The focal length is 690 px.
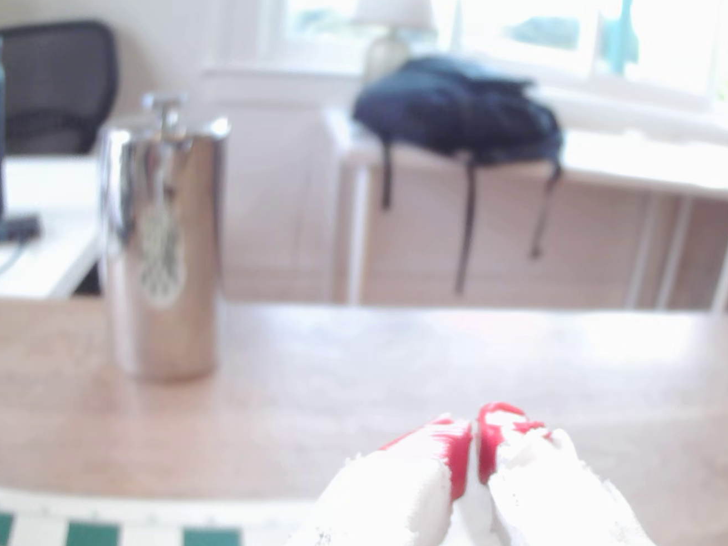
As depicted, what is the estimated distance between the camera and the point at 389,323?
632 mm

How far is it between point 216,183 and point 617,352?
395mm

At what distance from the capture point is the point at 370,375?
0.55 metres

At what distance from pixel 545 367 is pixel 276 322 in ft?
0.79

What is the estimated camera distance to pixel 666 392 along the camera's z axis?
1.801 feet

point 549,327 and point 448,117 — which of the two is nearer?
point 549,327

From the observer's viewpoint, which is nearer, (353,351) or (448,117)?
(353,351)

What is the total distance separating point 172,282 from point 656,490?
14.72 inches

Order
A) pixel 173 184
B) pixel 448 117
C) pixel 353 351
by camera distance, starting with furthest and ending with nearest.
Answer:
pixel 448 117 → pixel 353 351 → pixel 173 184

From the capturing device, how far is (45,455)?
1.340 feet

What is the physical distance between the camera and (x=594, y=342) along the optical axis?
0.63 metres

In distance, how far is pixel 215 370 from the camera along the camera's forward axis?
535mm

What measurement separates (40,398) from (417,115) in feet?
2.15

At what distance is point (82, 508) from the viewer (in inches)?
14.57

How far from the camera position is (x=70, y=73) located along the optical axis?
108.0 centimetres

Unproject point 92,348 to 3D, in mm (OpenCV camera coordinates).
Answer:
(-235, 64, 543)

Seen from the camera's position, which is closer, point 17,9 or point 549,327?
point 549,327

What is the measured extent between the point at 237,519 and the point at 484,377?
254 millimetres

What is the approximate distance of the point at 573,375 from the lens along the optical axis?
56.7 centimetres

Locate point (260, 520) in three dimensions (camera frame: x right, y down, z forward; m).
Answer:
(-0.064, 0.148, 0.386)

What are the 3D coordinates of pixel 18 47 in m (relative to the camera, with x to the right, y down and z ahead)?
(-0.647, -0.416, 1.030)

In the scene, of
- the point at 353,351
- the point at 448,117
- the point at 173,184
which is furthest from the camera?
the point at 448,117

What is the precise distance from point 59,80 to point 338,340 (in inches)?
32.80
